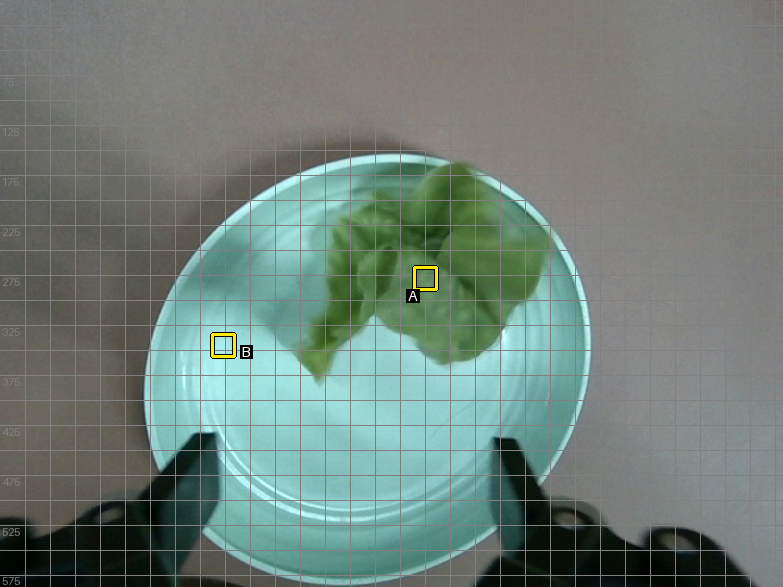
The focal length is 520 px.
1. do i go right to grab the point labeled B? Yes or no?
no
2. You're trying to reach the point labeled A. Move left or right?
right
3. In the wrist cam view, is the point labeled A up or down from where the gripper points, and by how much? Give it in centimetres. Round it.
5 cm up
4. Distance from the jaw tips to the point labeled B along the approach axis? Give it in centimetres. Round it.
approximately 6 cm
